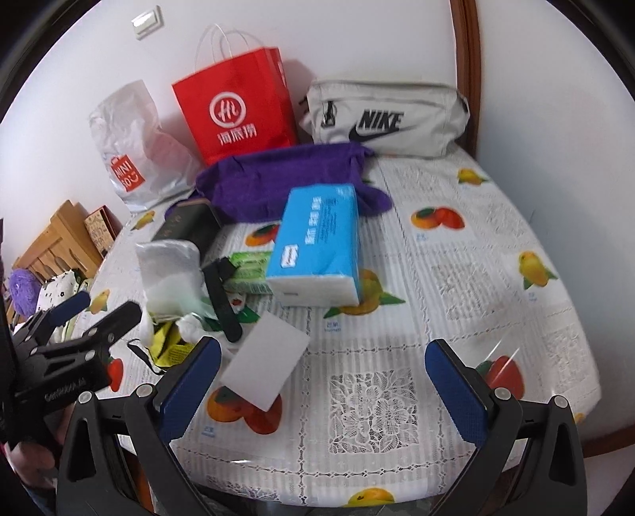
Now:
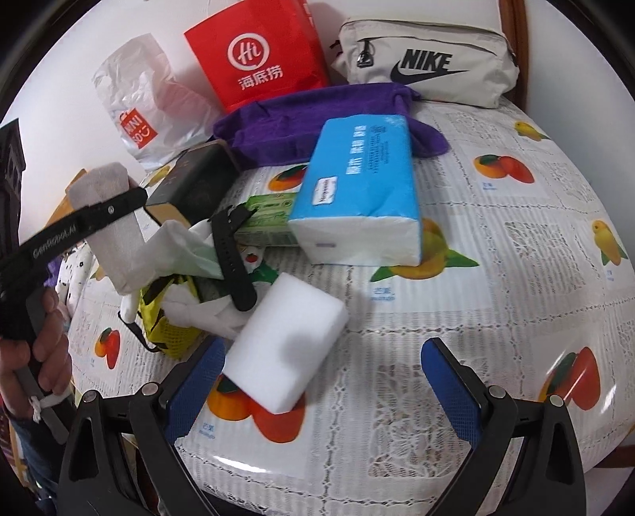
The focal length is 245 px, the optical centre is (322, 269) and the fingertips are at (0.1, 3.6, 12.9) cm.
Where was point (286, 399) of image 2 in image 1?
[268, 400]
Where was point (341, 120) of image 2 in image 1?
[303, 190]
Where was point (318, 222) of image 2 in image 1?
[285, 279]
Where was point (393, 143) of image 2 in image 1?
[340, 215]
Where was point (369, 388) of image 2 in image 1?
[326, 391]
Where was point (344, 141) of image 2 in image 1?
[304, 212]
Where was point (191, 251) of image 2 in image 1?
[192, 297]
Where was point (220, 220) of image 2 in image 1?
[211, 272]
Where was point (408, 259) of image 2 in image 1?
[350, 302]
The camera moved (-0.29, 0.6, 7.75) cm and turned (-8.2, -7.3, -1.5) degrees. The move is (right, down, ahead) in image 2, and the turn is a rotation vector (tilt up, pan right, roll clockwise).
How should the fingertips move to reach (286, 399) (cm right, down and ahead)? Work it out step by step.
Same point in image 1: (268, 400)
Lens distortion: too large to triangulate
Depth by eye ≈ 12.7 cm
Right of the camera ≈ -2.1 cm
Down from the camera ≈ 7.5 cm
From the fingertips = (right, down, depth) − fingertips = (-2.1, 7.5, 12.7) − (0.1, 3.6, 12.9) = (-2.2, 3.9, -0.2) cm
Would closing now pinch that exact spot? no
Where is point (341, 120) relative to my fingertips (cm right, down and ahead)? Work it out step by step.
Same point in image 1: (303, 190)
Lens distortion: too large to triangulate
Depth by eye ≈ 22.2 cm
Right of the camera ≈ 2.0 cm
Down from the camera ≈ -15.7 cm
From the fingertips = (right, down, depth) − fingertips = (2.0, -15.7, 22.2) − (0.1, 3.6, 12.9) = (1.9, -19.3, 9.3) cm
Would closing now pinch that exact spot? no
